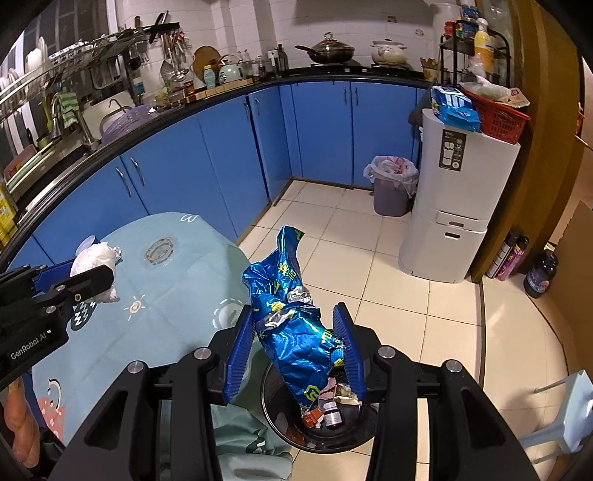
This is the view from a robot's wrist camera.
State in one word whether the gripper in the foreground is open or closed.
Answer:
Open
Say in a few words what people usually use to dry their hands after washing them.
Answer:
A towel
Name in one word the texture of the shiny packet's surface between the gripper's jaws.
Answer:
Crinkled
What's the z-distance of the crumpled blue foil snack bag seen at x=290, y=307 from the camera, in mm?
Answer:
around 107 millimetres
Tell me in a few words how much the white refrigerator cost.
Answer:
Can't tell from the photo
